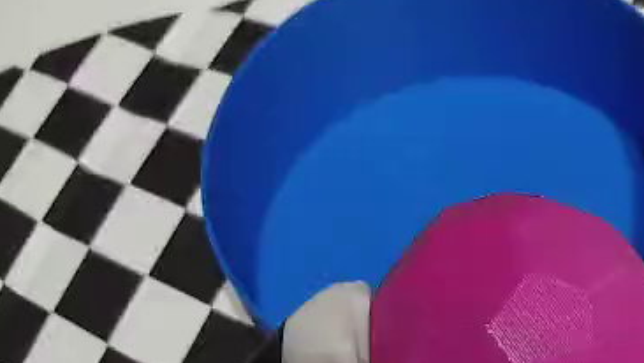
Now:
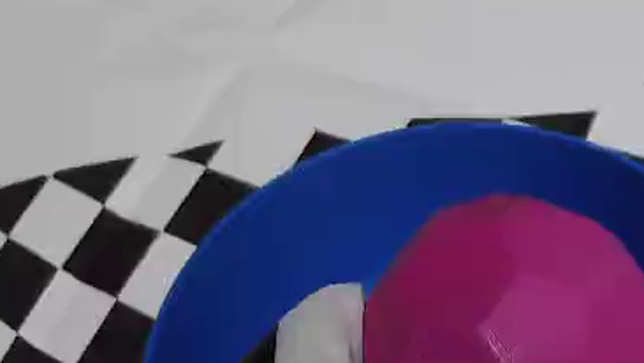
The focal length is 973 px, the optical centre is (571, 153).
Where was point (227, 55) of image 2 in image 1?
out of view
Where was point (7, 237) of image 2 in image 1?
[67, 85]
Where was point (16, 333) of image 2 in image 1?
[76, 163]
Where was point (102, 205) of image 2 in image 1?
[153, 52]
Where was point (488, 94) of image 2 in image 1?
out of view
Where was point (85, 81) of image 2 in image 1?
out of view
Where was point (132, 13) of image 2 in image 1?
out of view
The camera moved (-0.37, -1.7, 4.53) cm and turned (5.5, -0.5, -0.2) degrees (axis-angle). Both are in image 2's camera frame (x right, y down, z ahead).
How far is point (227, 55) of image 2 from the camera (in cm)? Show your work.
In image 1: out of view, so can't triangulate
Depth by eye ~ 24.0 cm
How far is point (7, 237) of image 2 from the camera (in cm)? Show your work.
In image 1: (67, 85)
Lens distortion: too large to triangulate
Depth by eye ~ 20.0 cm
